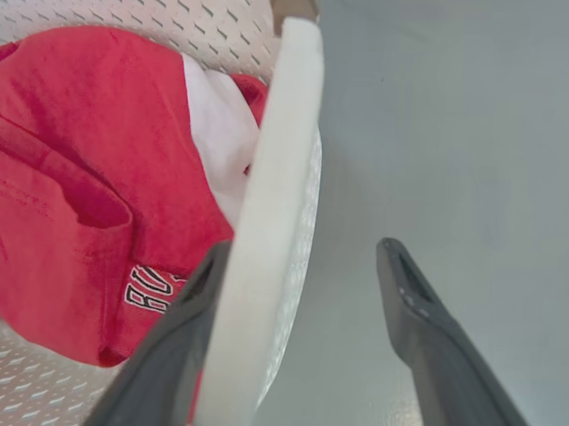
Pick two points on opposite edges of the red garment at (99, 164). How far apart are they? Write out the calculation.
Physical size ≈ 16.0 cm
Opposite edges: (40, 343), (142, 38)
Apparent size = √((142 − 40)² + (343 − 38)²) = 322 px
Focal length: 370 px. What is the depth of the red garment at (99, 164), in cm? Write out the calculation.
Depth = focal length × physical size / apparent size = 370 × 16.0 / 322 = 18.4 cm
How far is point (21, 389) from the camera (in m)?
0.21
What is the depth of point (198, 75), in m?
0.17
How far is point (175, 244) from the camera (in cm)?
17.9
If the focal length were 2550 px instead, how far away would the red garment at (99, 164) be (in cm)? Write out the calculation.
Depth = focal length × physical size / apparent size = 2550 × 16.0 / 322 = 126.7 cm
